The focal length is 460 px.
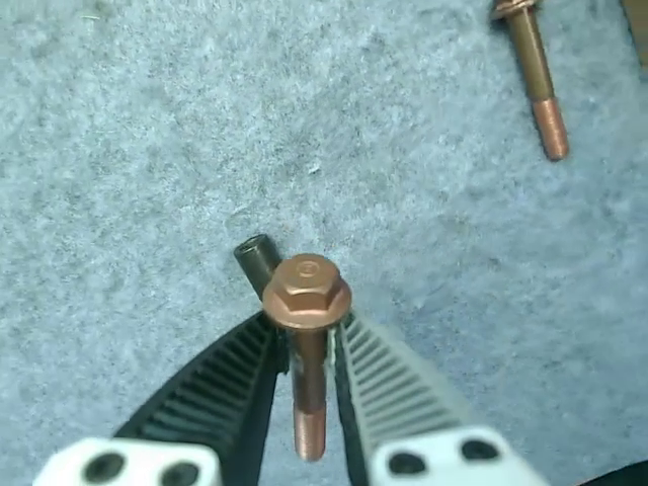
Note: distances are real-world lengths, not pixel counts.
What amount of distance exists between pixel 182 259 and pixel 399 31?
143 millimetres

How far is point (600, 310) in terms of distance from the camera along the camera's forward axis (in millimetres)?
228

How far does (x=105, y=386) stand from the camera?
0.25 metres

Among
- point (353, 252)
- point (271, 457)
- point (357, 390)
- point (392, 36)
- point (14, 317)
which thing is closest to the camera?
point (357, 390)

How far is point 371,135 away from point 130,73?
107mm

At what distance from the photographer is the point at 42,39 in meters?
0.19

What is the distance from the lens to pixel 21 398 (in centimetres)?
26.1

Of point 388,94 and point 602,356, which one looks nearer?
point 388,94

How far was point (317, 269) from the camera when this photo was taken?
10.5 centimetres

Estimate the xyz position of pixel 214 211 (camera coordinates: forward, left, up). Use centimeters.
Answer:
(21.7, 5.3, 1.5)

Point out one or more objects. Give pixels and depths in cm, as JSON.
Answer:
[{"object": "bolt", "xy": [306, 296], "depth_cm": 10.0}]

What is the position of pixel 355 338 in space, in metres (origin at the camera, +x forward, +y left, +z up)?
(0.107, -0.007, -0.023)

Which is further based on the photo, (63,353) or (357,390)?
(63,353)

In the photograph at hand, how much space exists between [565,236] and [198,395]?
0.19 metres

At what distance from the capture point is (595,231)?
0.701ft

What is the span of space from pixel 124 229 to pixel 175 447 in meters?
0.17

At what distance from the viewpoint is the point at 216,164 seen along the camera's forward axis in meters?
0.21

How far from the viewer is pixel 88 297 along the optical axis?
23.6 centimetres
